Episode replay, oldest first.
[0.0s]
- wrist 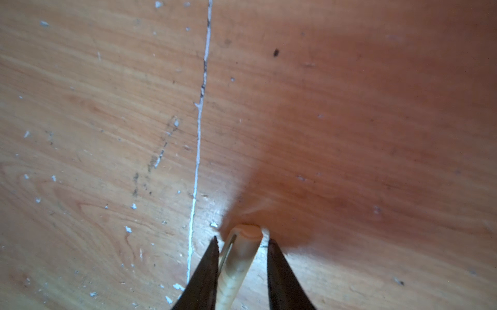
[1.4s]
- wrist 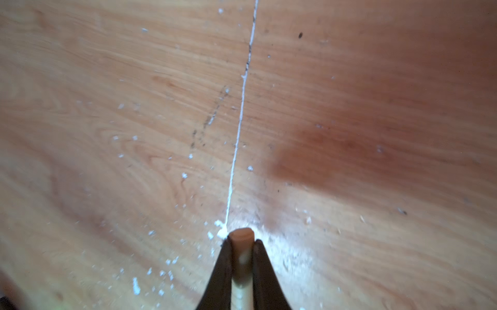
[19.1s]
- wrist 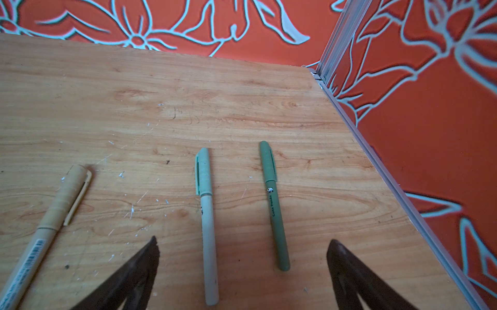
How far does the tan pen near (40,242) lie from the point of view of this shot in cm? 13.5
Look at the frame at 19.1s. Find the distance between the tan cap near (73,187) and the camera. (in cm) 16.8
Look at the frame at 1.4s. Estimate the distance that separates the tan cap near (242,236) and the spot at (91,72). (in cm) 21.8
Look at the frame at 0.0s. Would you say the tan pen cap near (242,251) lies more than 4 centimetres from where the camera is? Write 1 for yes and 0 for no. 1
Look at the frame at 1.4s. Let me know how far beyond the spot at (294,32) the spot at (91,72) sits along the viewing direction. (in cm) 6.8
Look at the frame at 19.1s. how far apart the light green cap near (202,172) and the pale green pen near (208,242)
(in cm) 6.7
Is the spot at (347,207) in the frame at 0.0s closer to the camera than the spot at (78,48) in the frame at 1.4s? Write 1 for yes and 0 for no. 1
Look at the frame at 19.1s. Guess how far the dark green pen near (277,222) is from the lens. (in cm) 17.2
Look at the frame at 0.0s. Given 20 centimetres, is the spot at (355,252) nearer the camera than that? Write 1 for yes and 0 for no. 1
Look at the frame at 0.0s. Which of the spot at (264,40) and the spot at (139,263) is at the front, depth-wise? spot at (264,40)
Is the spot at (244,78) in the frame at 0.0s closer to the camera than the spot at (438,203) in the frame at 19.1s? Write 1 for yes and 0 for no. 1
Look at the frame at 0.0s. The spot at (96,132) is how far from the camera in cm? 10.7
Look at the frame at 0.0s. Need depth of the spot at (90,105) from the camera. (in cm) 10.4
